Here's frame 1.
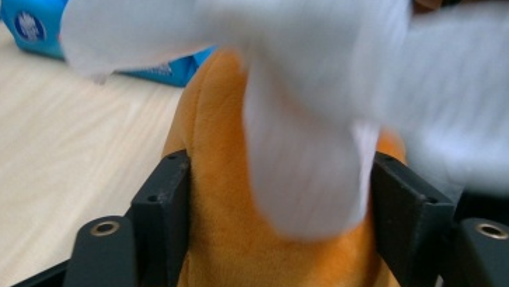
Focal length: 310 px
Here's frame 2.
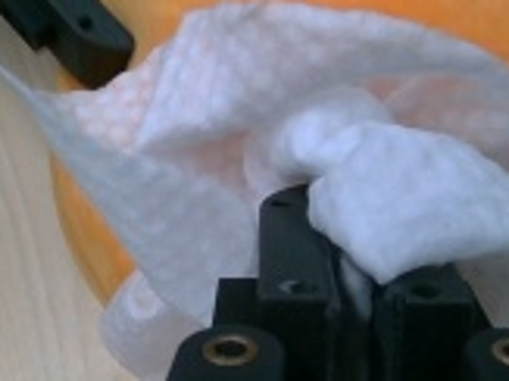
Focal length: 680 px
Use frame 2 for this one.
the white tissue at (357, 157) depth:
9.3 cm
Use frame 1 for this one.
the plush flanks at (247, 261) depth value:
8.2 cm
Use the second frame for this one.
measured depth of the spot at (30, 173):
23.5 cm
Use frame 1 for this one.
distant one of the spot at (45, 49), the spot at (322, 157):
The spot at (45, 49)
